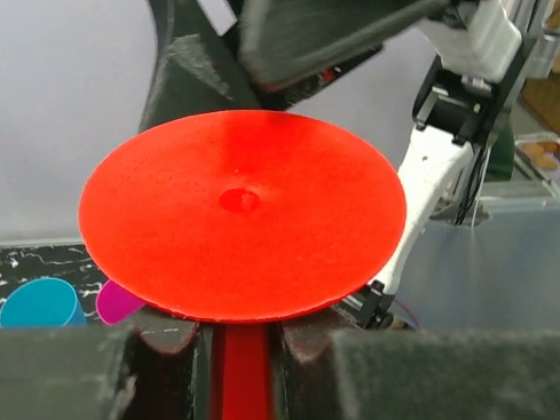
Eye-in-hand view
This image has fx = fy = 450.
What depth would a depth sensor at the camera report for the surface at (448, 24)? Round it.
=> 35 cm.
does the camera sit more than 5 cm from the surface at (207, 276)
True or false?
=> True.
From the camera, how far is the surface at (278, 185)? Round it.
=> 11 cm.
